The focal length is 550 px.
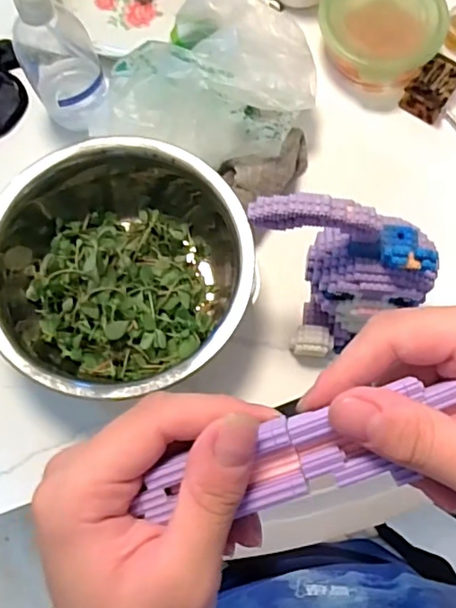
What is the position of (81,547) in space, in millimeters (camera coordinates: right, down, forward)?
(-47, 79, 179)

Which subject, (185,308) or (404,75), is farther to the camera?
(404,75)

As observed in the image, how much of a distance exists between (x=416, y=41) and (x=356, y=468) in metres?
0.59

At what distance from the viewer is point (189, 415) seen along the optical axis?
0.635 feet

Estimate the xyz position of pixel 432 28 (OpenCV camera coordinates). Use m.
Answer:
(0.237, -0.319, 0.622)

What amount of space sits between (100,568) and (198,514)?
0.04 meters

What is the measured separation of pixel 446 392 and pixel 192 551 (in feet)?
0.33

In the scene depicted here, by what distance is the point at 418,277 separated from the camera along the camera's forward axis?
18.20 inches

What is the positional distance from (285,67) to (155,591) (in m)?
0.55

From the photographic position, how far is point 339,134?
0.66 meters

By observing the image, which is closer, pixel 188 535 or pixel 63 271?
pixel 188 535

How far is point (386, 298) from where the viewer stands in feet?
1.60

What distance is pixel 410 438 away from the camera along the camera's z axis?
0.560ft

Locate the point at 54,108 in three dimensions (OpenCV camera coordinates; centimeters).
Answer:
(-19.7, -22.3, 64.1)

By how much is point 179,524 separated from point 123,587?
0.084ft

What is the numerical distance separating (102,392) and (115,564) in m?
0.31

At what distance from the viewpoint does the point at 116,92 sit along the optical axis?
0.56 meters

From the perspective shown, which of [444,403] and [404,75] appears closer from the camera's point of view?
[444,403]

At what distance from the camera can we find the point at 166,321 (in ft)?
1.87

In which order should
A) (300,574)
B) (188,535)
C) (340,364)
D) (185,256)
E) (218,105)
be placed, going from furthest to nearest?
(185,256), (218,105), (300,574), (340,364), (188,535)

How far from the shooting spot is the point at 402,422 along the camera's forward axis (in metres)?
0.17

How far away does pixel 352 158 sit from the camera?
0.65 meters

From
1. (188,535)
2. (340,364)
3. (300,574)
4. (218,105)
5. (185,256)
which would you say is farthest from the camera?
(185,256)
